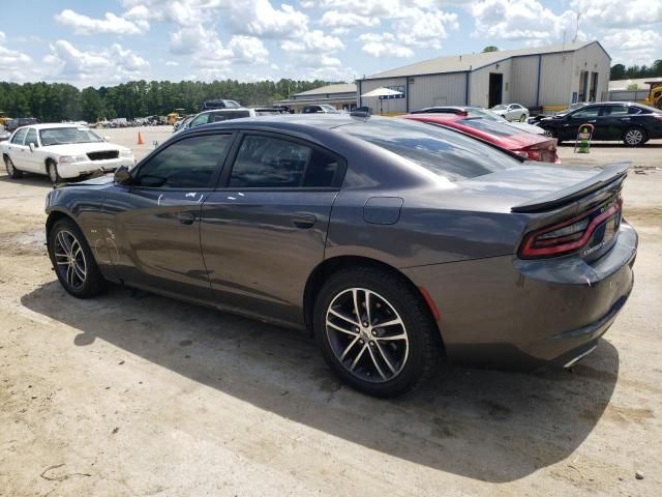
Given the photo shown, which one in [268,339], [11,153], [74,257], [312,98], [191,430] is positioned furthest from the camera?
[312,98]

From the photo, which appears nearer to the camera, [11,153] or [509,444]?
[509,444]

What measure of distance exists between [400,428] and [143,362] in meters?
1.88

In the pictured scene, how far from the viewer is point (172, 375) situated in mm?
3525

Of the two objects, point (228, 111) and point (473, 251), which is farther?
point (228, 111)

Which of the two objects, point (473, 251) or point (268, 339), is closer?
point (473, 251)

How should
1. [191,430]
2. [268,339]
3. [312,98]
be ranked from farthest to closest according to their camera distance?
[312,98] > [268,339] > [191,430]

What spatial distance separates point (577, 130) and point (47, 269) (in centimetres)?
1764

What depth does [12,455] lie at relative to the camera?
2783mm

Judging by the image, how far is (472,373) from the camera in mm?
3406

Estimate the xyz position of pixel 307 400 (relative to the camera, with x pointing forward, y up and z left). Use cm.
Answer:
(316, -90, 14)

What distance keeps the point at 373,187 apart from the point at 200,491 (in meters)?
1.75

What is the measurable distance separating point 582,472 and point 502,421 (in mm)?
496

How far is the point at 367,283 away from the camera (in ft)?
9.55

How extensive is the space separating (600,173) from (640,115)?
16.9 metres

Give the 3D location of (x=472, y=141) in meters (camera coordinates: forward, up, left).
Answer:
(3.96, 0.79, -1.05)

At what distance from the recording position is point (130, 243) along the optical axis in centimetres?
424

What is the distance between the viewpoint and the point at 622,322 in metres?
4.00

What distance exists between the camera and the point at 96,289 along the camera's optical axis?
490cm

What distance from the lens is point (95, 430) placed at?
2955mm

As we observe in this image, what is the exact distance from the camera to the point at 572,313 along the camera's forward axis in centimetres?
253

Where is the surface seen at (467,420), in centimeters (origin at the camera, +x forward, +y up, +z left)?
(289, -93, -74)

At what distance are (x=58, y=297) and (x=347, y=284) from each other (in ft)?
11.1
